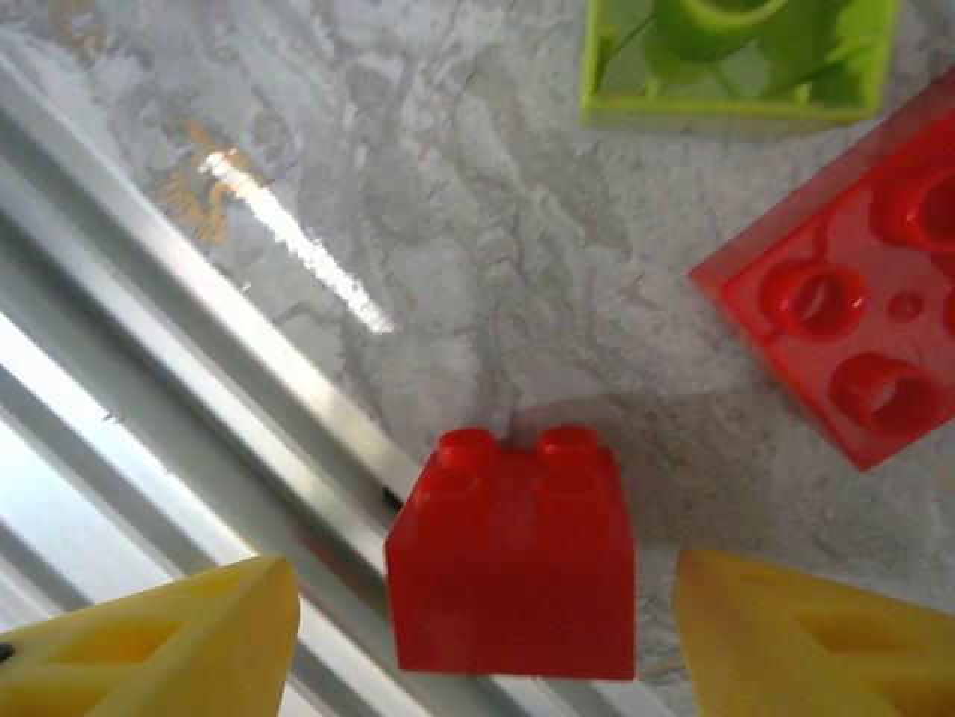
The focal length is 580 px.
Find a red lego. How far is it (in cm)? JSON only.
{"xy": [509, 545], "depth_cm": 6.7}
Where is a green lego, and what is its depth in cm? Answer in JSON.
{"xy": [757, 67], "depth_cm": 8.1}
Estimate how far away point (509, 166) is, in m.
0.09
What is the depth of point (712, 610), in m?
0.08
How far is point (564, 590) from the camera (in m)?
0.07
